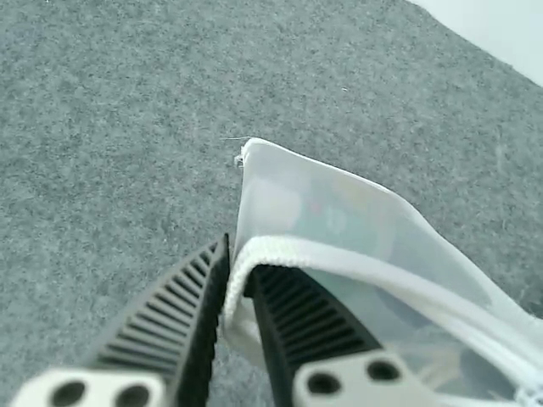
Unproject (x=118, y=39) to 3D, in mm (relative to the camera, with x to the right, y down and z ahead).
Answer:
(-146, -159, 368)

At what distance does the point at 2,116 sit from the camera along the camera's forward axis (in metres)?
0.308

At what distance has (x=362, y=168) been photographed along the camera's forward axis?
36.4 cm

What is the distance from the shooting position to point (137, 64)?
36.1cm

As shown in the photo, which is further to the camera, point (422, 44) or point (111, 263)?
point (422, 44)

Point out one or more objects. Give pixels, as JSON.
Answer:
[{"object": "pouch", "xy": [356, 230]}]

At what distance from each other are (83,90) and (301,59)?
215mm

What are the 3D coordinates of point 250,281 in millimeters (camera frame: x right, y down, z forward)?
(-6, 24, 122)

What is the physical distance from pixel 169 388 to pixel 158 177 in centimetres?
26.1

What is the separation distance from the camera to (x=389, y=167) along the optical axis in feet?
1.217

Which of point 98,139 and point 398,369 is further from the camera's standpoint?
point 98,139

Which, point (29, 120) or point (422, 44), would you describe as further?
point (422, 44)

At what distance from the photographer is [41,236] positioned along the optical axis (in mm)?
280

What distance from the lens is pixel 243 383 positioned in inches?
10.40

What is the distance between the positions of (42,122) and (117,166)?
0.231ft

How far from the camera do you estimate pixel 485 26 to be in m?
0.440

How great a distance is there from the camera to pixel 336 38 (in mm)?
429

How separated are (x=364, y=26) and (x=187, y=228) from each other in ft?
1.039
